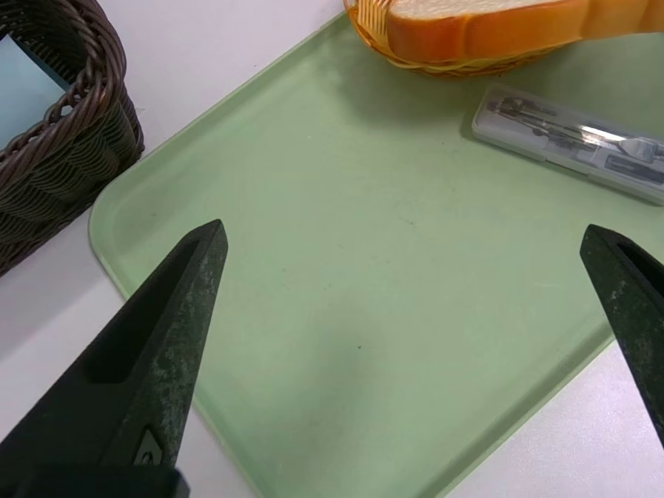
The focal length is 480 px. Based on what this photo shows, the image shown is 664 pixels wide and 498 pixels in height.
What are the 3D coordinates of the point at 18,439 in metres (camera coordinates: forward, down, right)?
(0.067, 0.026, -0.042)

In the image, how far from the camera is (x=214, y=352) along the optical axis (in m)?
0.285

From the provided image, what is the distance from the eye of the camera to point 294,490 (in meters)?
0.255

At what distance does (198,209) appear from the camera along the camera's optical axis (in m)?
0.315

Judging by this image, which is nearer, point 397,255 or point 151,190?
point 397,255

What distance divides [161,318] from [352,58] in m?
0.284

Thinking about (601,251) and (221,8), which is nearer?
(601,251)

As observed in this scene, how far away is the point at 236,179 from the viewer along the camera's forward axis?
1.038ft

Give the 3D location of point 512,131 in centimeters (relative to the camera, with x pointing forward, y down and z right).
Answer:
(28.1, -7.1, 10.9)

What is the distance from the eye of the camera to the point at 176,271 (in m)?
0.104

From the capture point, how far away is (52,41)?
0.350 metres

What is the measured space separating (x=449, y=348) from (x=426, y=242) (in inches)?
2.51

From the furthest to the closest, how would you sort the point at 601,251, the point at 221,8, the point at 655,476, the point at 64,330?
the point at 221,8, the point at 64,330, the point at 655,476, the point at 601,251

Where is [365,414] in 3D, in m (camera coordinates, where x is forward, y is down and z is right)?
(0.260, 0.091, 0.019)

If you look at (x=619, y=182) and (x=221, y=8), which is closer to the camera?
(x=619, y=182)

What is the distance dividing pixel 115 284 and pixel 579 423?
0.284 meters

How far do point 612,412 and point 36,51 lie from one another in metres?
0.440

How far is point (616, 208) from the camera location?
27.0cm

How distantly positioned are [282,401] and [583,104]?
26.0 cm

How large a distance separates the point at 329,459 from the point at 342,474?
11 millimetres

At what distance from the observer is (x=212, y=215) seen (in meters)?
0.312

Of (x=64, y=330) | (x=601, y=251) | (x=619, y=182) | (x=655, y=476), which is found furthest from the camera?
(x=64, y=330)

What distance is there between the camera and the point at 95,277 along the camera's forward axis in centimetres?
31.5
